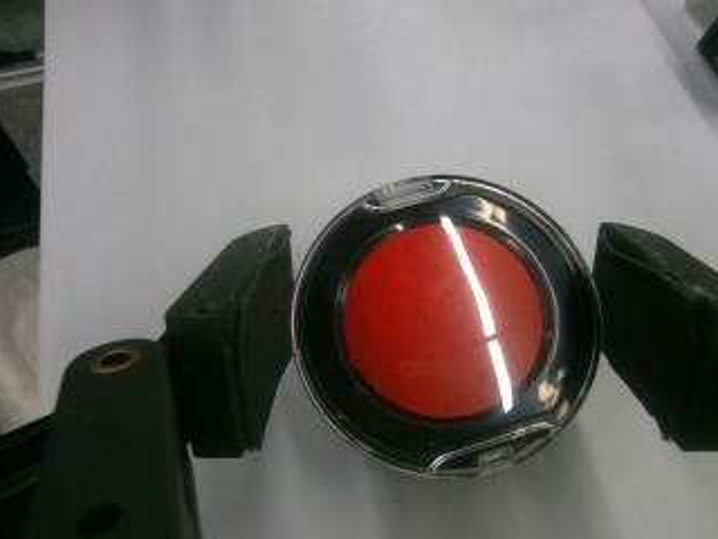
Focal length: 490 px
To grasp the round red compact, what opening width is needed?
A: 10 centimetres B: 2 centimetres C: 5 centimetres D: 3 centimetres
C
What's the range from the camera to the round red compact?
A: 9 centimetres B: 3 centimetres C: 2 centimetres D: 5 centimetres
A
